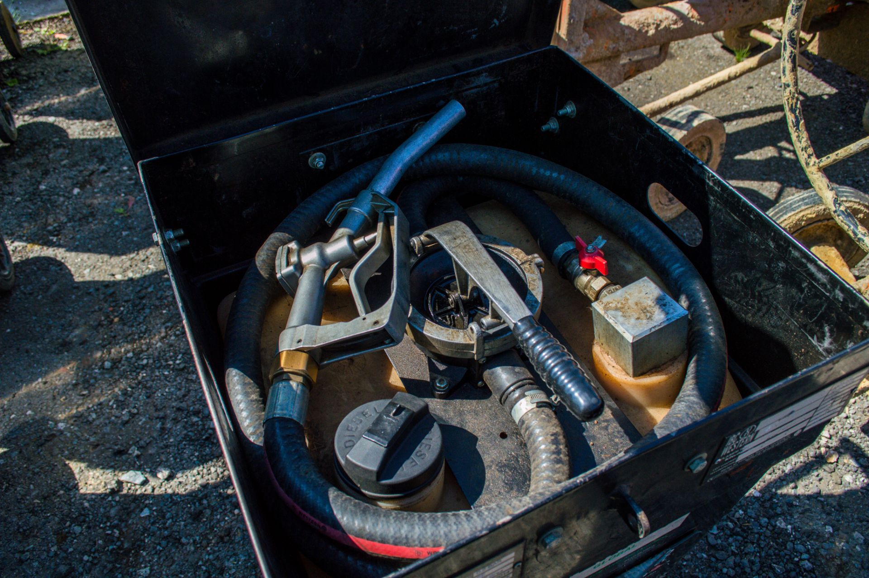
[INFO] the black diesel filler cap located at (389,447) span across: 9 cm.
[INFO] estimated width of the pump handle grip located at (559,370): 3 cm.
